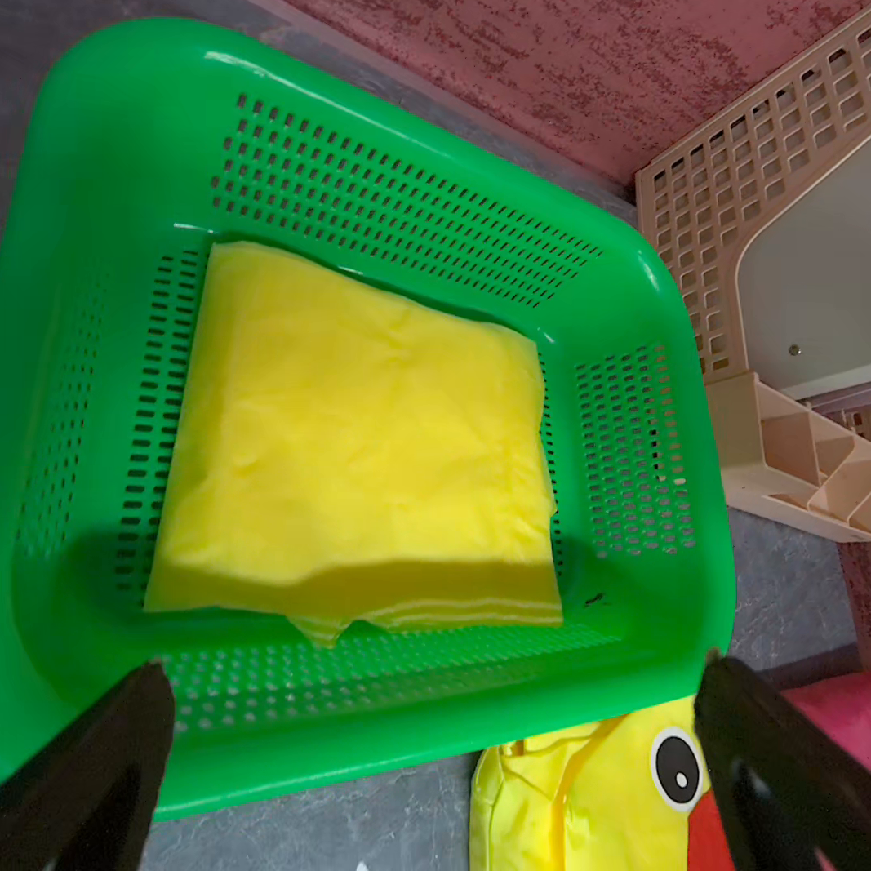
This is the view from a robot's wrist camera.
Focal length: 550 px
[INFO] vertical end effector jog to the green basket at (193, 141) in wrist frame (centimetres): up by 6.4
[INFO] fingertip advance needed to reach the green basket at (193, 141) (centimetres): 21.6
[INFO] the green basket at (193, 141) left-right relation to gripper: left
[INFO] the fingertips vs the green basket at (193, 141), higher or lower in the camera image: lower
